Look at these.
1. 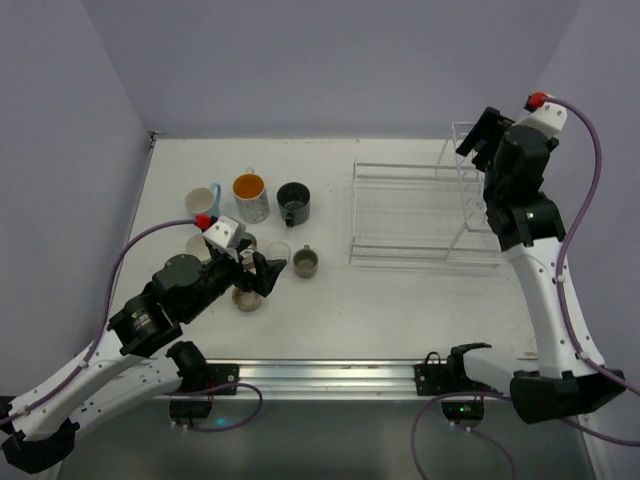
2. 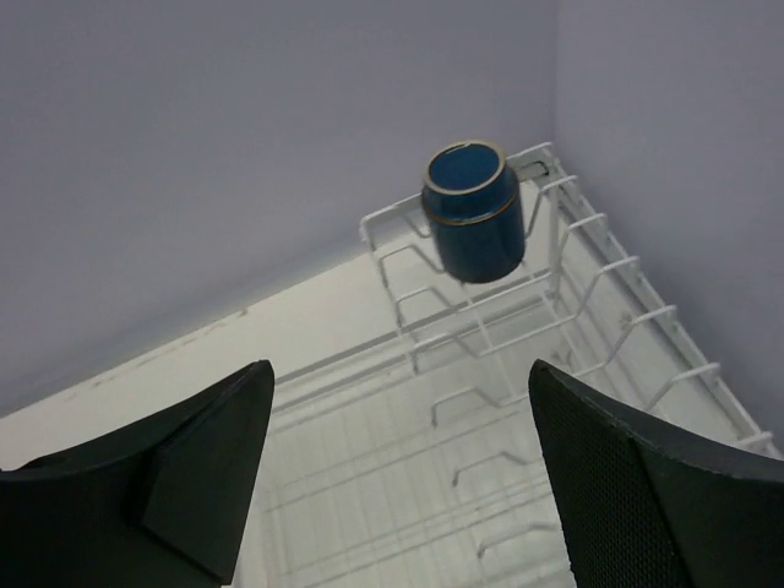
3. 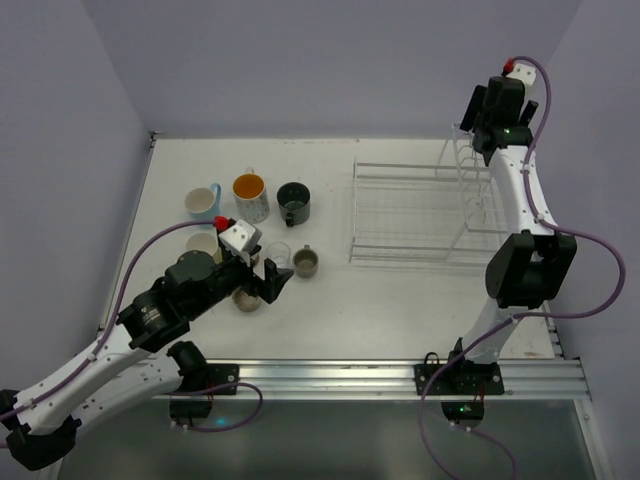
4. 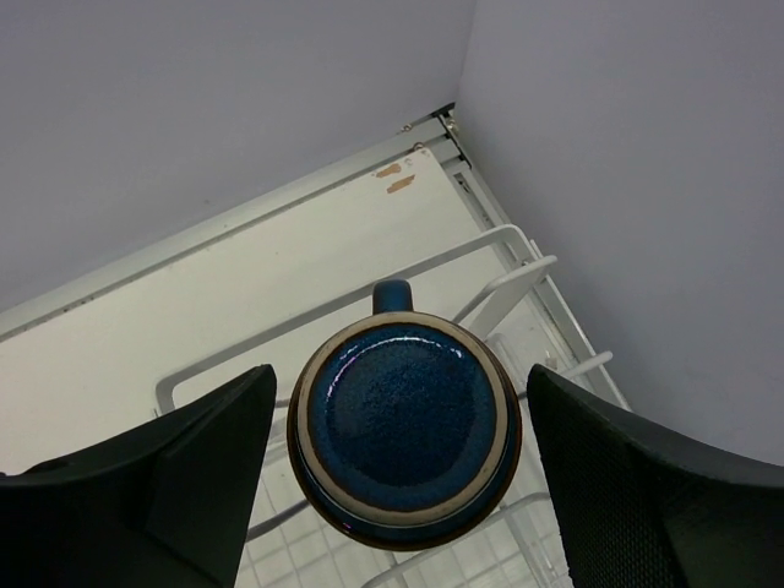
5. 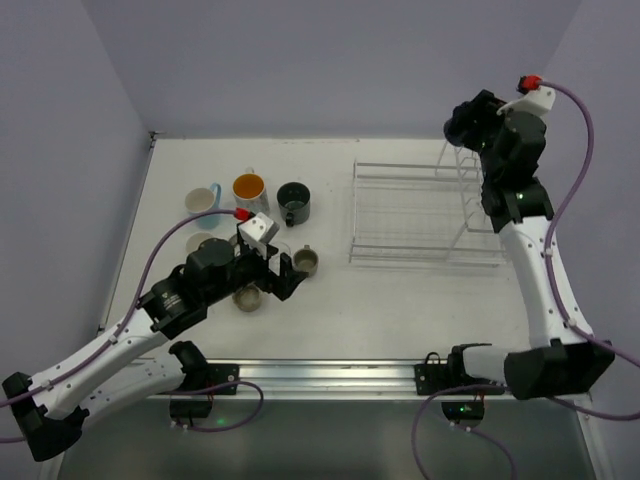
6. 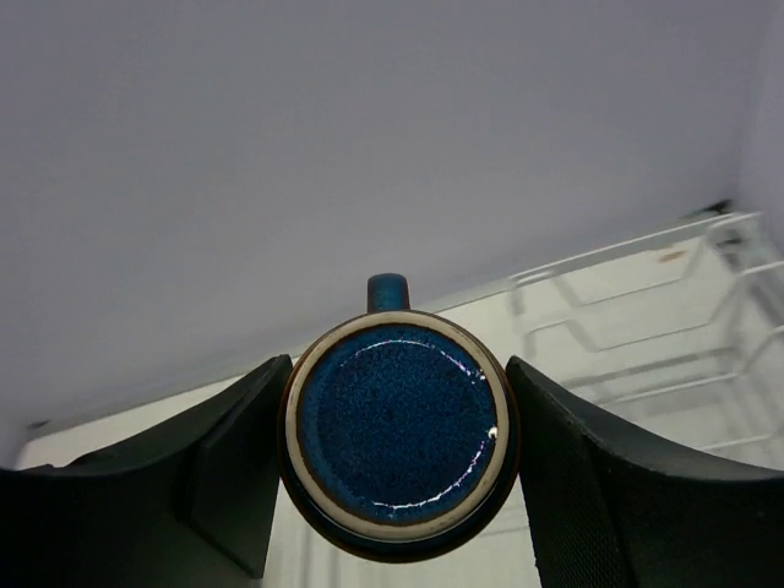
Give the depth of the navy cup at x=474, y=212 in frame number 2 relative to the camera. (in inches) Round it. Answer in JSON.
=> {"value_in": 11}
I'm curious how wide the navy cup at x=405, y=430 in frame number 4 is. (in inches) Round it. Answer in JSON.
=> {"value_in": 2}
